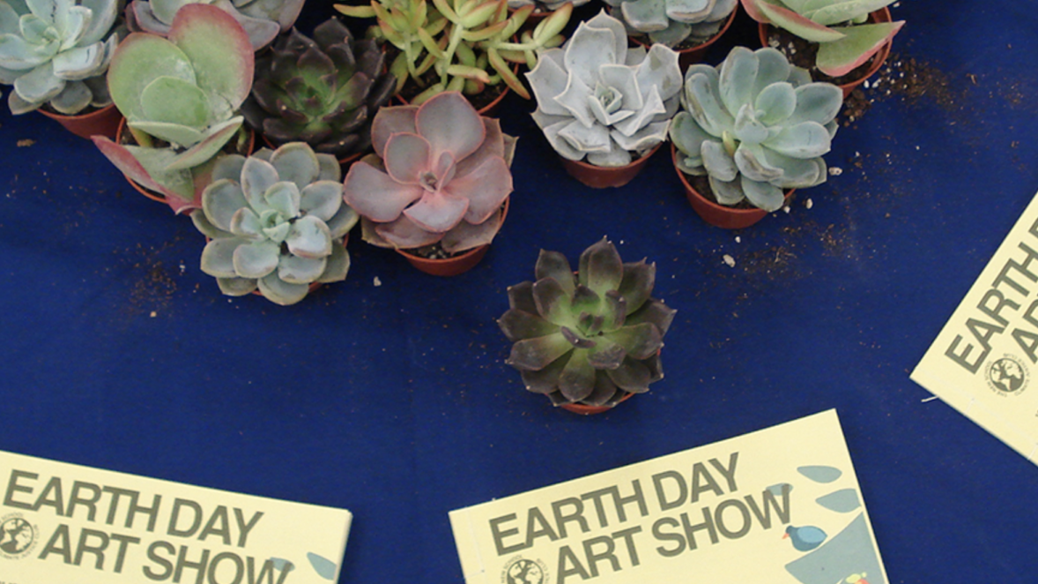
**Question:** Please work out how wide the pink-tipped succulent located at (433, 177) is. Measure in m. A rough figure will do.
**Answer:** 0.06 m

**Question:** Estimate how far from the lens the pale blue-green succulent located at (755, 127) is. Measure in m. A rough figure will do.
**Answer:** 0.37 m

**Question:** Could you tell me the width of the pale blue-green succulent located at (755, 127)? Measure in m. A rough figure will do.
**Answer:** 0.06 m

